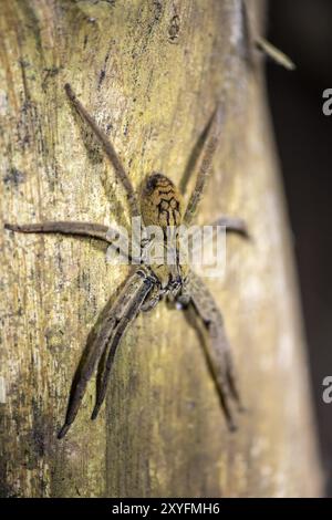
**gripper aperture needed for the hairy spider at 151,277, in centimetres?**
5.4

